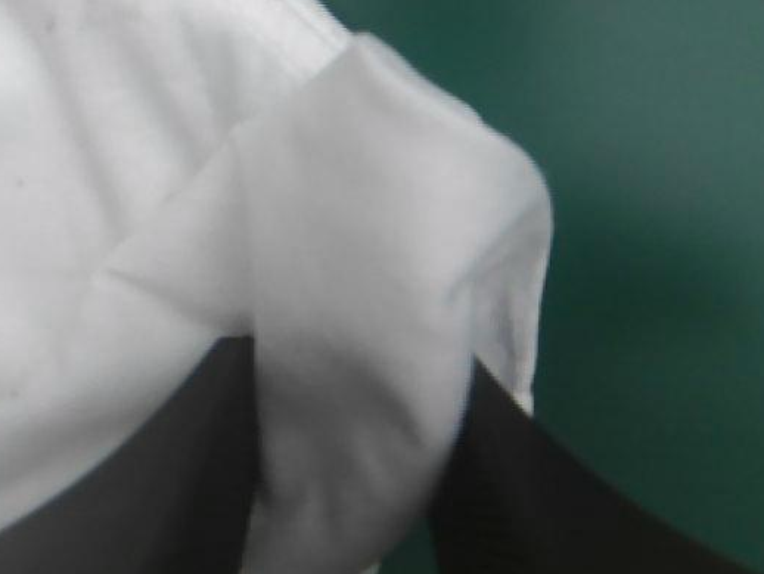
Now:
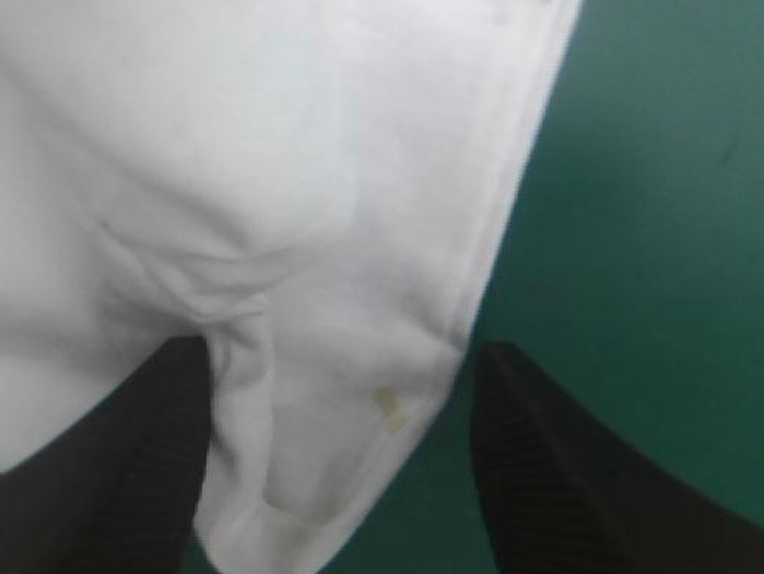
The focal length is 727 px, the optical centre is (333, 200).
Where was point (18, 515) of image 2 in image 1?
on the gripper
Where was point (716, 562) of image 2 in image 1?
on the gripper
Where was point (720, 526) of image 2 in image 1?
on the gripper
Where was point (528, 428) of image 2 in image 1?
on the gripper
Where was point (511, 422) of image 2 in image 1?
on the gripper
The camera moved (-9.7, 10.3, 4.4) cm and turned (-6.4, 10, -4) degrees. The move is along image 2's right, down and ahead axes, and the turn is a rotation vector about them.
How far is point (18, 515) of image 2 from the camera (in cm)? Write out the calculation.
In image 1: it moves with the camera, so can't triangulate
Estimated depth ≈ 7.0 cm
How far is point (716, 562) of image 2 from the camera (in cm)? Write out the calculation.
In image 1: it moves with the camera, so can't triangulate
Estimated depth ≈ 6.3 cm
